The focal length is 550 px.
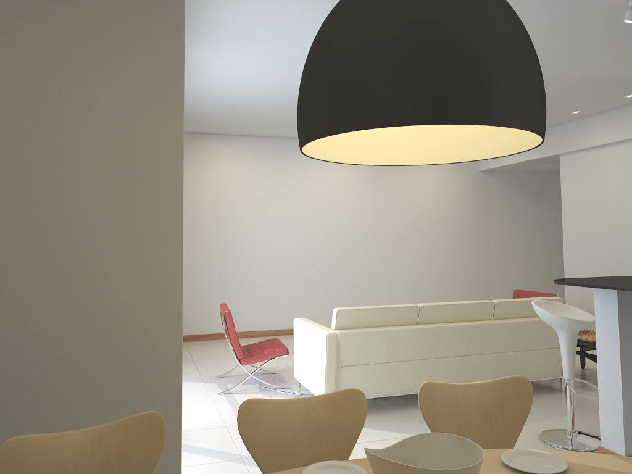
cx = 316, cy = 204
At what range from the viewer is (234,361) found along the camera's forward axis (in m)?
6.84

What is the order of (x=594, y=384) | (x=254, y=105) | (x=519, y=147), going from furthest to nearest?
1. (x=254, y=105)
2. (x=594, y=384)
3. (x=519, y=147)

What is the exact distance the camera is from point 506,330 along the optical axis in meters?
5.01

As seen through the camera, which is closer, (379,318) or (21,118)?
(21,118)

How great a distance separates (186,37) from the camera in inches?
180

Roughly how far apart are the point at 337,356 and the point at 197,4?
9.62 ft

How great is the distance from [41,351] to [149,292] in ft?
1.70

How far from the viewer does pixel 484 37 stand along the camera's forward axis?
109 cm

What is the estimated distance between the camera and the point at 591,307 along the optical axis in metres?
7.66

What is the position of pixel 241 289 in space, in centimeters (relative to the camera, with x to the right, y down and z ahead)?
(-116, 132, 855)

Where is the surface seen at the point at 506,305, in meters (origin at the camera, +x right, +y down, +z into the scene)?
(1.77, 0.94, 5.08)

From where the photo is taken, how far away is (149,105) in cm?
265

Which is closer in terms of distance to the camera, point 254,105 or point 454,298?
point 254,105

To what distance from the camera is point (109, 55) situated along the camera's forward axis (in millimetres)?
2612

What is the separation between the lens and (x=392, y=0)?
114 cm

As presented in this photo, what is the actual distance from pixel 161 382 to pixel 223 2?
2644mm

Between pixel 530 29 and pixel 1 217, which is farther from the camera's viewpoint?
pixel 530 29

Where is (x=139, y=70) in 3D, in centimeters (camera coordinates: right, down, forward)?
(-85, -65, 265)

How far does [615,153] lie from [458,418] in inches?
248

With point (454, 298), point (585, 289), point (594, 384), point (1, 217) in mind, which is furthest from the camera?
point (454, 298)

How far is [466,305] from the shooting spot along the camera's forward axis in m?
4.94

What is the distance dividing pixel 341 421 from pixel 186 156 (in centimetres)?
683

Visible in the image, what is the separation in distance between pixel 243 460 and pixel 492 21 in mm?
3471
